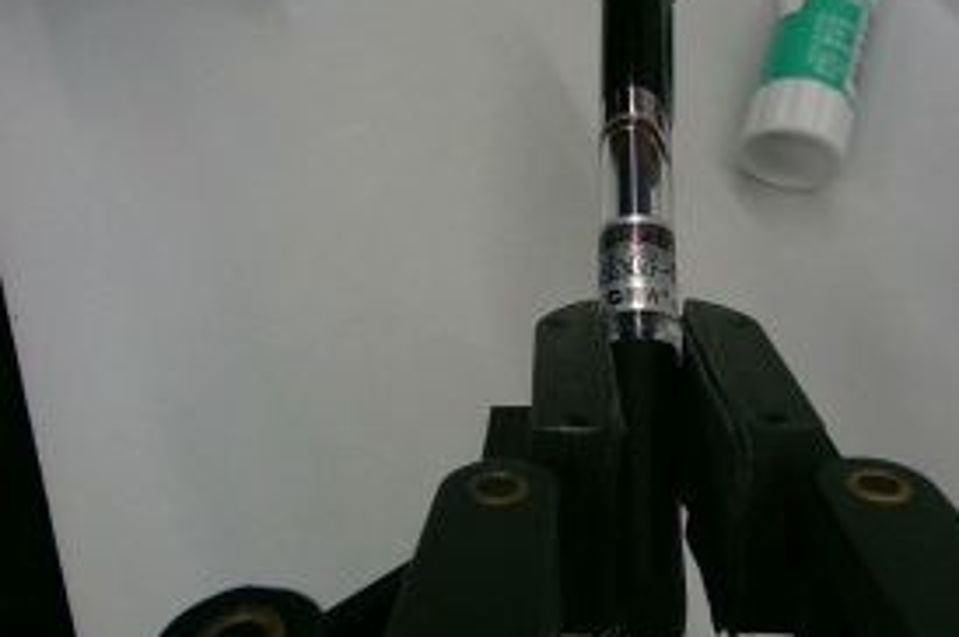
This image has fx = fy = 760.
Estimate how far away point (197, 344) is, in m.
0.191
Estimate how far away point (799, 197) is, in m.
0.195
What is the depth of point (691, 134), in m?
0.204
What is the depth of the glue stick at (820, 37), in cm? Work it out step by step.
Actual size: about 2.1 cm
Endpoints: (775, 27), (861, 46)
Size in pixels = sqrt((861 - 775)^2 + (46 - 27)^2) = 88 px
Depth = focal length * actual size / size in pixels = 760 * 2.1 / 88 = 18.1 cm
